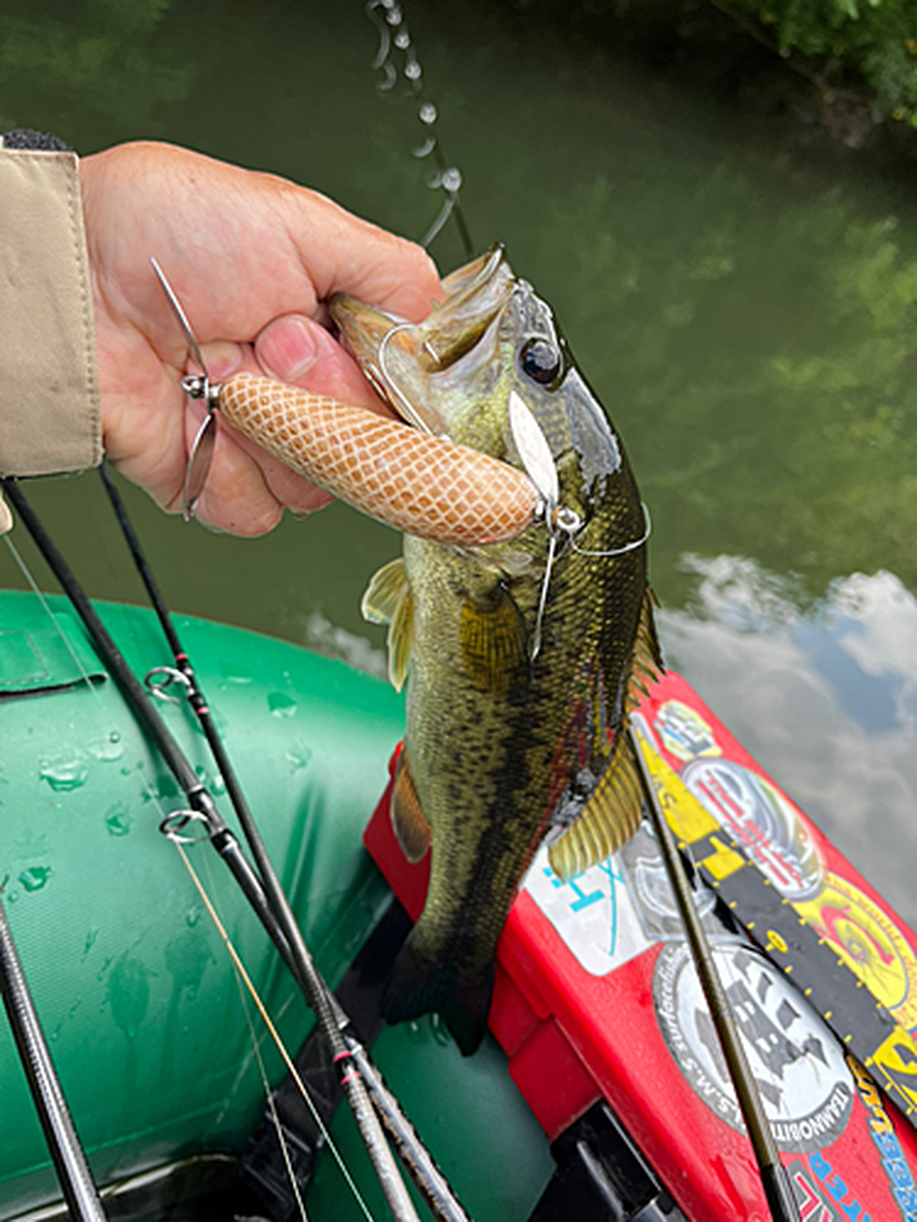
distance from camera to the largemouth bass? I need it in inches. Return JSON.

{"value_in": 13.1}

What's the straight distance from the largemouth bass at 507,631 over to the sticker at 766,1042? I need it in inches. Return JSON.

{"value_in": 7.3}

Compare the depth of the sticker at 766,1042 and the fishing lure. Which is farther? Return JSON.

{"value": "sticker"}

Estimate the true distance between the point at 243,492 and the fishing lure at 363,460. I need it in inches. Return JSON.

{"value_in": 4.5}

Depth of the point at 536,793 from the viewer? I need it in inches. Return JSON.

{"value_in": 14.3}

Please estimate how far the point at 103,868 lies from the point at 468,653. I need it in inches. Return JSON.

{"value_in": 6.3}

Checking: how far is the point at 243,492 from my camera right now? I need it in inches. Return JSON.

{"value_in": 14.5}

